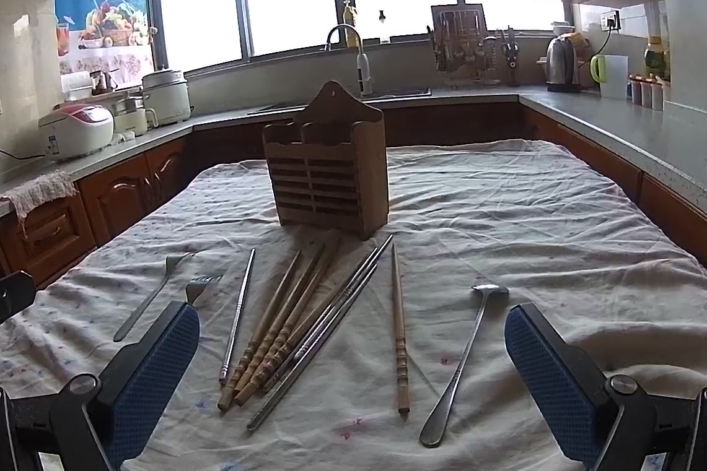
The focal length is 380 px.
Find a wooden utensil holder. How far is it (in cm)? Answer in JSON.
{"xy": [326, 159], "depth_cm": 45.1}
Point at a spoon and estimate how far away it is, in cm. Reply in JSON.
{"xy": [432, 431], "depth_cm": 19.1}
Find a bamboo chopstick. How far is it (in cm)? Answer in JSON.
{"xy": [284, 283], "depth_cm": 37.5}
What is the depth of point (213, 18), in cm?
222.4
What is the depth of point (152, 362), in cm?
7.9
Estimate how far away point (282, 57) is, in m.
2.07
